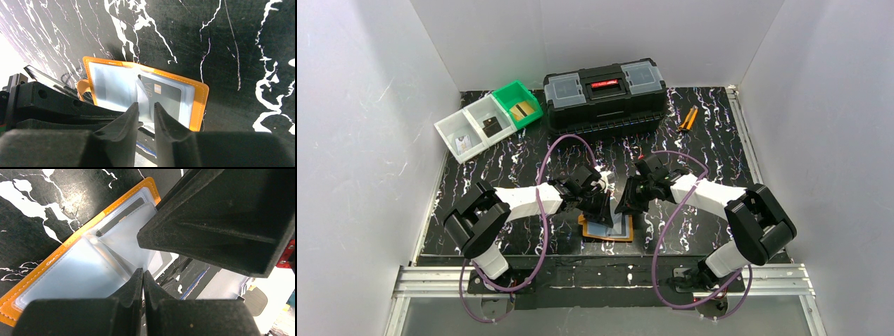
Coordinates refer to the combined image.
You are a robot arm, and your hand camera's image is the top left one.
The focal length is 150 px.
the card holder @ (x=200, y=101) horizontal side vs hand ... Right
